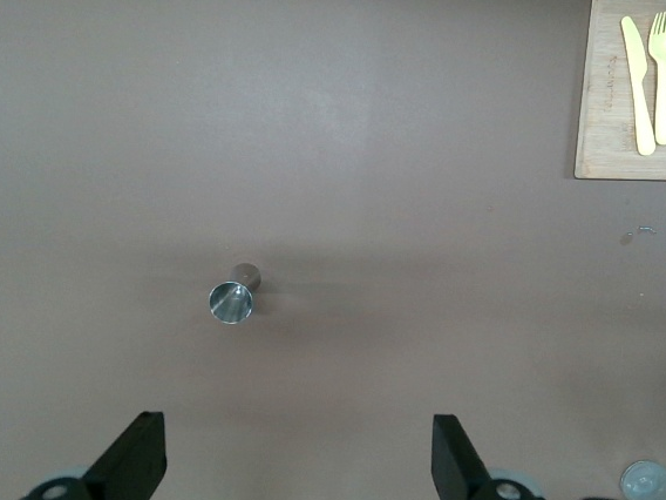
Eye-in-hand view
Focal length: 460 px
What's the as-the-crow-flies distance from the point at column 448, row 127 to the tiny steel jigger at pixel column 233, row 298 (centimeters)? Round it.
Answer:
34
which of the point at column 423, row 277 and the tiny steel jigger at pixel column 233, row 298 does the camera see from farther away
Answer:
point at column 423, row 277
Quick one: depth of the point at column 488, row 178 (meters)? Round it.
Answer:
0.60
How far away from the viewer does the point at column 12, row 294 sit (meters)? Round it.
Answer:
0.60
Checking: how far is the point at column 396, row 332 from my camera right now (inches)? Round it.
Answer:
25
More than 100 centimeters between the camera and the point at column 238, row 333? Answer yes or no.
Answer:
no
